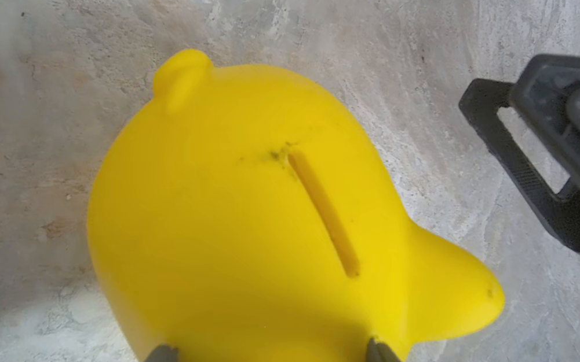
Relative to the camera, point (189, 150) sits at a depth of 3.9 inches.
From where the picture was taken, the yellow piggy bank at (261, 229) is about 3.7 inches away.
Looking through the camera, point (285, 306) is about 3.6 inches away.
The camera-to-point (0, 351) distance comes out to 5.6 inches.
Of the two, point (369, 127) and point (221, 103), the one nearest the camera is point (221, 103).
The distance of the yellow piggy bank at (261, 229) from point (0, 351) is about 4.7 inches.
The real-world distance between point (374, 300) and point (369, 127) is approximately 5.5 inches.
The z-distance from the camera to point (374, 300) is 3.9 inches.
